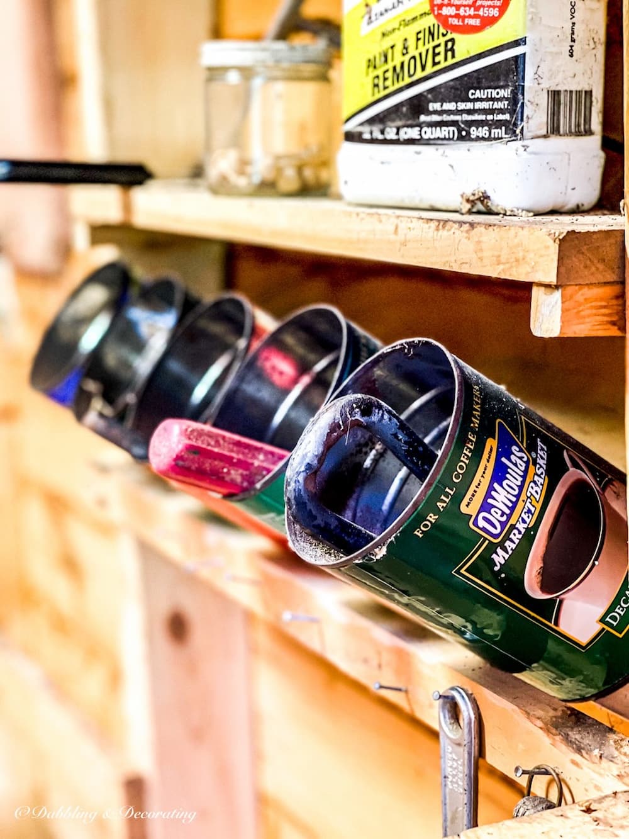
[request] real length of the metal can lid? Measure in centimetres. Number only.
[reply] 7.1
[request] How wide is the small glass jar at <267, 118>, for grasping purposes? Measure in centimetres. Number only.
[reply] 6.9
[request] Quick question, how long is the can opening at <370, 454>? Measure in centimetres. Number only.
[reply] 10.6
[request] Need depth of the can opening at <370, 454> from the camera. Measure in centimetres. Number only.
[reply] 65.8
